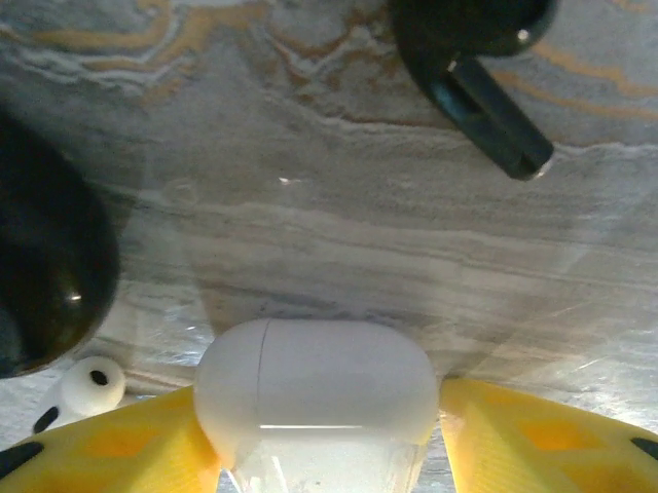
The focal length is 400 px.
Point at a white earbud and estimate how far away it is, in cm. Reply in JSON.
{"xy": [87, 390], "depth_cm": 8.7}
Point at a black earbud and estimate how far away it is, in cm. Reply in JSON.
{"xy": [473, 62], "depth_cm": 4.1}
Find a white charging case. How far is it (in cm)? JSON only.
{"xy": [317, 394], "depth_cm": 6.9}
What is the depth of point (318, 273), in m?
0.070
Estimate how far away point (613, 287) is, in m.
0.067
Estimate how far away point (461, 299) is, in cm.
7.2
